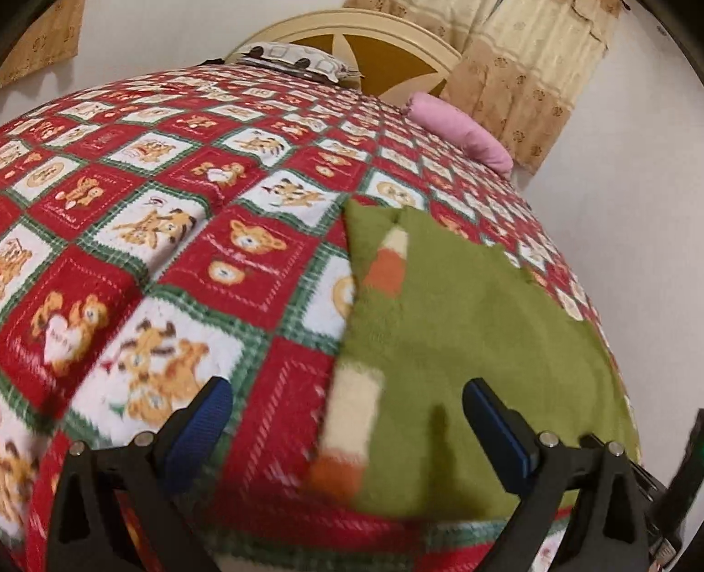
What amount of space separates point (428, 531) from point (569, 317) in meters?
0.397

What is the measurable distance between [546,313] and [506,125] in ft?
5.040

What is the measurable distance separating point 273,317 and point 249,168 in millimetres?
187

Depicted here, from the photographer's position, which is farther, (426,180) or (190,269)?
(426,180)

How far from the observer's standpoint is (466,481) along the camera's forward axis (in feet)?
0.339

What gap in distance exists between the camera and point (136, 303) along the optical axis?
0.124m

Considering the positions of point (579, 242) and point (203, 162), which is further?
point (579, 242)

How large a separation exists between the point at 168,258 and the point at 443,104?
1.353 meters

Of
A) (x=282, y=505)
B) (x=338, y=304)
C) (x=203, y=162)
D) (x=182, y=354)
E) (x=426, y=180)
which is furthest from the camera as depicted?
(x=426, y=180)

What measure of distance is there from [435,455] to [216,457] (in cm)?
9.6

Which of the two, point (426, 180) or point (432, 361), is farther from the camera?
point (426, 180)

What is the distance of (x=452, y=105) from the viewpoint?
1.267m

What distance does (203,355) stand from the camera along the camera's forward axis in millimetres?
113

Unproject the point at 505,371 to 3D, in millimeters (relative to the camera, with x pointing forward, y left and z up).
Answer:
(159, -101, -55)

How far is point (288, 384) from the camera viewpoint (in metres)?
0.121

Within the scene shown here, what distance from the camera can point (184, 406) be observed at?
0.305ft

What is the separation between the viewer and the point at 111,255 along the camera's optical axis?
12.6 cm

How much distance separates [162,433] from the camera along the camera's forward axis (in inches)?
2.38

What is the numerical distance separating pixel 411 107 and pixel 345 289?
43.04 inches

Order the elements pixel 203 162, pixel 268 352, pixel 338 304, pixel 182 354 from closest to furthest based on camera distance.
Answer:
pixel 182 354 < pixel 268 352 < pixel 338 304 < pixel 203 162

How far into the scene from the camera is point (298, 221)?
0.216 m

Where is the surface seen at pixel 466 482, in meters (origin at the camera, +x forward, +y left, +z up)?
(0.103, -0.057, -0.094)

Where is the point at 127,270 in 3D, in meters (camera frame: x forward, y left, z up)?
(0.127, 0.133, 0.011)
